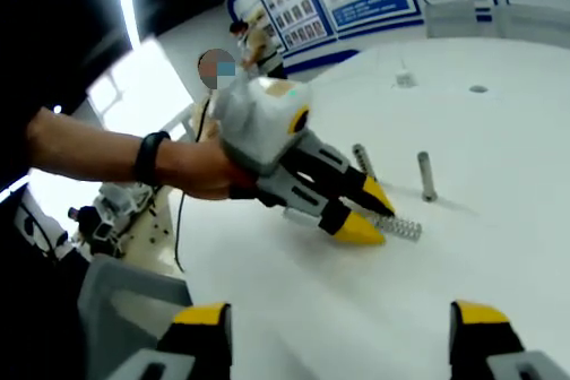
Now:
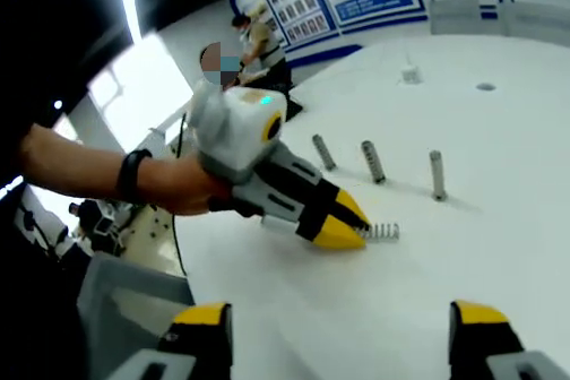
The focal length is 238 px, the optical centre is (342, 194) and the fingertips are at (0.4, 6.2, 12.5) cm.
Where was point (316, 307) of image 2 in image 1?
[320, 307]
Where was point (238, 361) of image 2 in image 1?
[237, 361]
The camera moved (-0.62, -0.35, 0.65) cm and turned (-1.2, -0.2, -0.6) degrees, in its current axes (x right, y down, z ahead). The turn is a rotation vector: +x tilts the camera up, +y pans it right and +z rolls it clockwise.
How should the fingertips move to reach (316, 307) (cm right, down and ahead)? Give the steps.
Same point in image 1: (320, 307)
Lens distortion: small
Without the rotation = (320, 307) rotated by (1.2, 0.2, 0.6) degrees = (320, 301)
Parallax in y = 301 - 307 = -6 px, too small to triangulate
Depth ≈ 20.1 cm
Right of the camera ≈ -2.4 cm
Down from the camera ≈ 10.4 cm
Offset = (right, down, depth) - fingertips = (-2.4, 10.4, 20.1) - (0.4, 6.2, 12.5) = (-2.8, 4.2, 7.6) cm
Between the fingers? no
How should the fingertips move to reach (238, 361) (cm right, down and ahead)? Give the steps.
Same point in image 1: (237, 361)
Lens distortion: too large to triangulate
Depth ≈ 17.8 cm
Right of the camera ≈ -10.4 cm
Down from the camera ≈ 16.7 cm
Offset = (right, down, depth) - fingertips = (-10.4, 16.7, 17.8) - (0.4, 6.2, 12.5) = (-10.8, 10.5, 5.3) cm
Between the fingers? no
